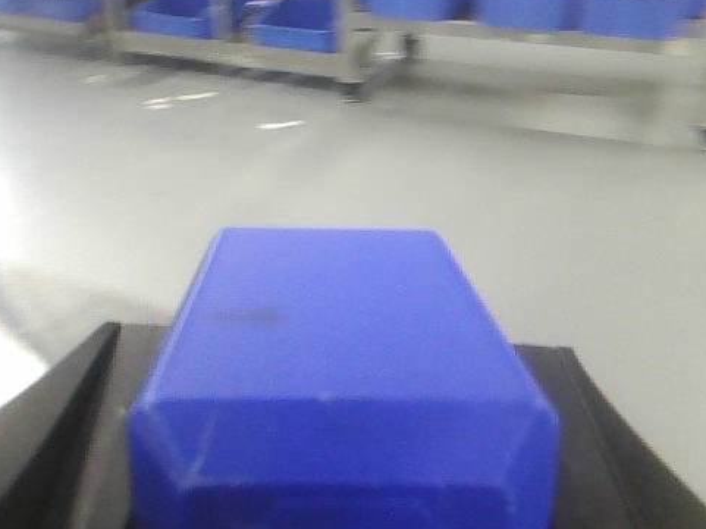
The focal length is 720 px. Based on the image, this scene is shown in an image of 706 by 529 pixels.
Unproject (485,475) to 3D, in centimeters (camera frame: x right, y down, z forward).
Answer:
(1.2, 2.0, 7.0)

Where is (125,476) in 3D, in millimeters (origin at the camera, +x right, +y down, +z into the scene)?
(-26, 24, 83)

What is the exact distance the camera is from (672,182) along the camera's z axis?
2433 millimetres

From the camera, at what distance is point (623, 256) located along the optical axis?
2004 millimetres

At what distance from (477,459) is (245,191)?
2.385 metres

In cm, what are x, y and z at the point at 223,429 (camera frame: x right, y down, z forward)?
(-1.3, 1.6, 7.3)

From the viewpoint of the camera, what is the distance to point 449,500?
0.070 metres

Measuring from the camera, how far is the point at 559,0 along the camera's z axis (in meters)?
2.513

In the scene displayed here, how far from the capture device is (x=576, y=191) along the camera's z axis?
2379mm

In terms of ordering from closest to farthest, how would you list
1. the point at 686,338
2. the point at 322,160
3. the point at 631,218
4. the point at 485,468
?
the point at 485,468
the point at 686,338
the point at 631,218
the point at 322,160

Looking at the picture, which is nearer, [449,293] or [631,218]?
[449,293]

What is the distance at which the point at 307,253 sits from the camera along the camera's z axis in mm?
112

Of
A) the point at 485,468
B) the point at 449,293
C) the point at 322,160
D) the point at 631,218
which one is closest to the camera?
the point at 485,468

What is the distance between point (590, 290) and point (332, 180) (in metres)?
0.995

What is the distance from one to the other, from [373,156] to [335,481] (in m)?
2.641

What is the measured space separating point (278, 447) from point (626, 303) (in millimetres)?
1892

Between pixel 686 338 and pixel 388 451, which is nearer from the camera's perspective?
pixel 388 451

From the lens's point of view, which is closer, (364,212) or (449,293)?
(449,293)

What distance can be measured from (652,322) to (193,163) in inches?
63.31

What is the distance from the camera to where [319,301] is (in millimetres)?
97

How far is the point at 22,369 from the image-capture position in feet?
1.598

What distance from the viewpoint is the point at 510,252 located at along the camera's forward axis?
2.103 meters

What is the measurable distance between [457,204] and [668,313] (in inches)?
29.13
